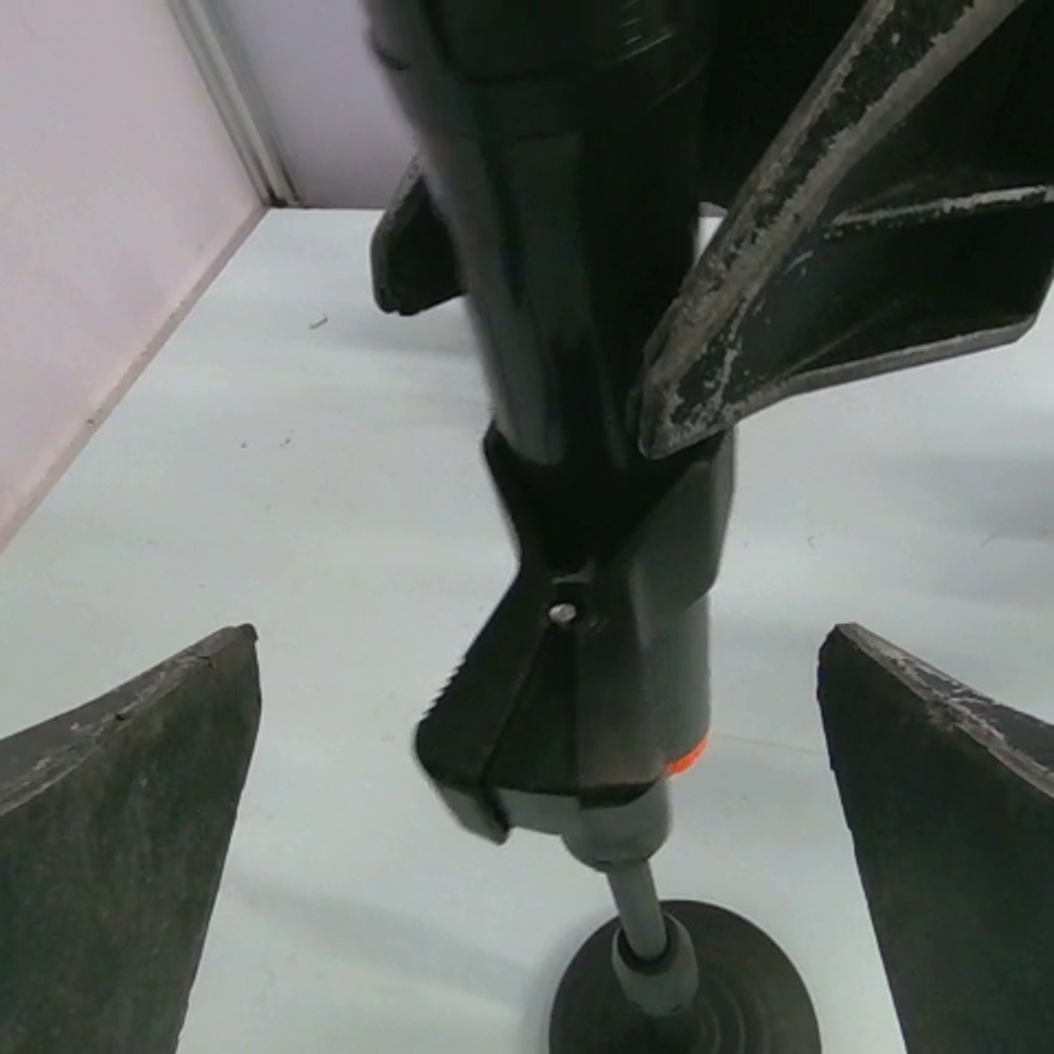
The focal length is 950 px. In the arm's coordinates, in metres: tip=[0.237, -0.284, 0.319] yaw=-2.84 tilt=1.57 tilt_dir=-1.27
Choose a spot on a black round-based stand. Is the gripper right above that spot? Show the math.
Black round-based stand: pixel (752, 1008)
Going straight down, the gripper lands at: (539, 648)
Error right in the picture ≈ 0.023 m
Error up in the picture ≈ 0.015 m, ignoring height (the point only appears below the landing spot because of the viewpoint)
Picture right, in the arm's axes = (cos(yaw), sin(yaw)) = (cos(-2.84), sin(-2.84)) = (-0.955, -0.297)
Picture up, in the arm's axes = (-sin(yaw), cos(yaw)) = (0.297, -0.955)
Move = error right × picture right + error up × picture up = 0.023 × (-0.955, -0.297) + 0.015 × (0.297, -0.955) = (-0.018, -0.021) m
Goal = tip + move = (0.237, -0.284) + (-0.018, -0.021) = (0.219, -0.305) m
Distance to move = √((-0.018)² + (-0.021)²) = 0.028 m
Lined up (within 0.02 m)? 0.028 ≥ 0.02, so no
